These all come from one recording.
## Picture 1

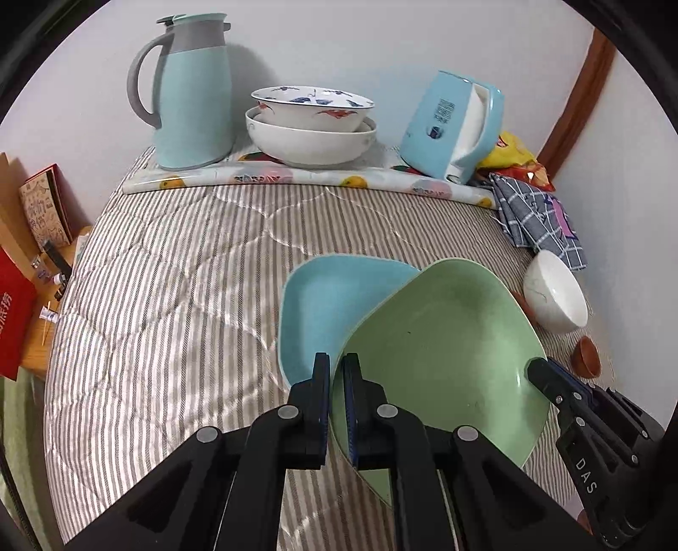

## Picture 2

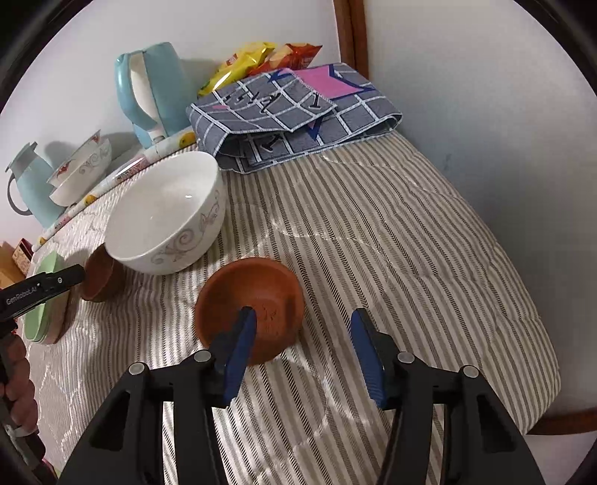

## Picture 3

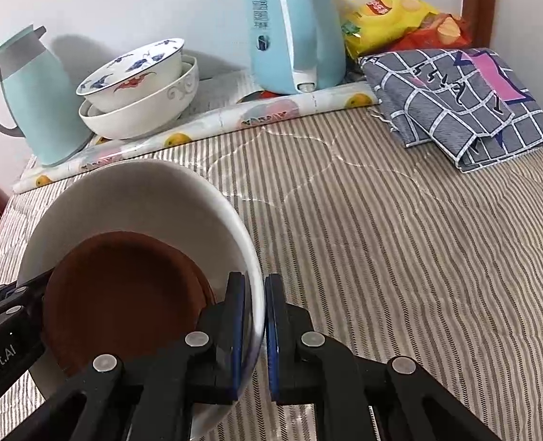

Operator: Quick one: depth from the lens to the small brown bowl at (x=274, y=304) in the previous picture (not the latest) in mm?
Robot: 150
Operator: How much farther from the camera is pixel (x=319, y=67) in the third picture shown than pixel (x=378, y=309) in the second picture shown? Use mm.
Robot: 205
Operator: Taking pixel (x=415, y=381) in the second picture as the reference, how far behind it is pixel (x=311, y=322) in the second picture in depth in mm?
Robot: 92
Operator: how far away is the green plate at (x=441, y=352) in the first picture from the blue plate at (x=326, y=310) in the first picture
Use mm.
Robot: 104
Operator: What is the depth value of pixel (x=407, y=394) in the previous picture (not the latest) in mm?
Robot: 57
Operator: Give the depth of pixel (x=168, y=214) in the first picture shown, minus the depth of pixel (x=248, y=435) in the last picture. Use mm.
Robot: 79
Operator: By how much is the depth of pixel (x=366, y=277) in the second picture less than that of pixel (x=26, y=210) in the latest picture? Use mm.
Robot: 190
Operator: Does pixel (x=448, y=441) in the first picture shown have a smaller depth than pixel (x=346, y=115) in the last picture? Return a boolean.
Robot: true
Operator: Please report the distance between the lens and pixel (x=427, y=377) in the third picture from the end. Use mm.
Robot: 151
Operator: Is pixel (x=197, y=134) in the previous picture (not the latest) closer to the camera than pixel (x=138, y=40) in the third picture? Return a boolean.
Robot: true
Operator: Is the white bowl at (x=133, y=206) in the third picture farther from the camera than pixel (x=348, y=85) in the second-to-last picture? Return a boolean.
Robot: false
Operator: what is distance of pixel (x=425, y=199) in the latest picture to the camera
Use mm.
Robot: 277
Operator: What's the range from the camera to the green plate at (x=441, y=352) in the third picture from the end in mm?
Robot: 157
